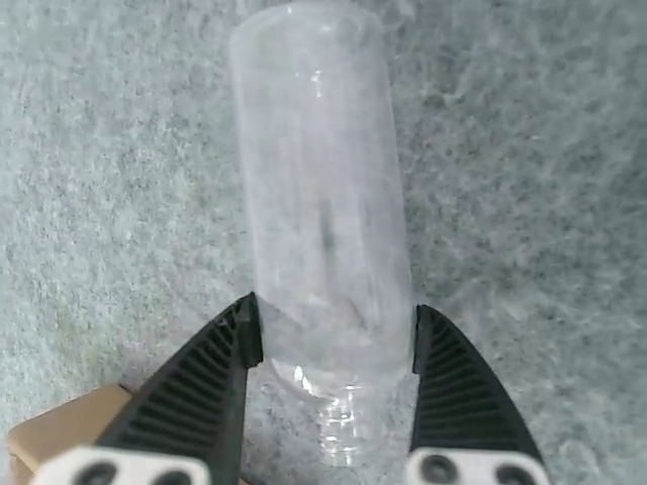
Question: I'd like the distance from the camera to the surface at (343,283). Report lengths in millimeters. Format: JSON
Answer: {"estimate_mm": 132}

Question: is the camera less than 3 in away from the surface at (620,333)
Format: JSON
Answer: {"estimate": false}

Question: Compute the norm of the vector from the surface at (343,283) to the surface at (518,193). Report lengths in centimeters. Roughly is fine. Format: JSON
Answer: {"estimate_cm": 6}

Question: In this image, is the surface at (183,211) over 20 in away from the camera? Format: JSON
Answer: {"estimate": false}

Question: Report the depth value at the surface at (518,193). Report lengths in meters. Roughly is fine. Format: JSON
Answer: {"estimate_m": 0.13}

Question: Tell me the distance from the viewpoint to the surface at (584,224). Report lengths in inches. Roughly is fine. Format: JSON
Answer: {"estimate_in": 5}

